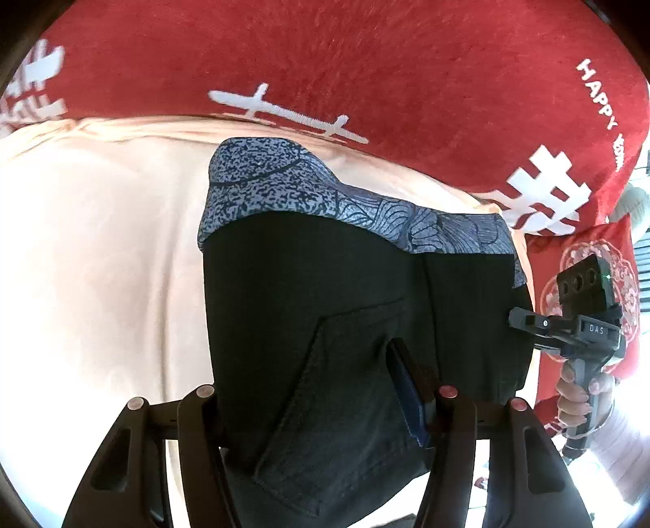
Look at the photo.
The distance from the camera to the spot at x=239, y=77 is 0.131 m.
The direct distance between the spot at x=489, y=133 and the spot at x=239, y=77 works out to 0.242 m.
The z-distance from the camera to the spot at x=437, y=136 is 0.202 m.
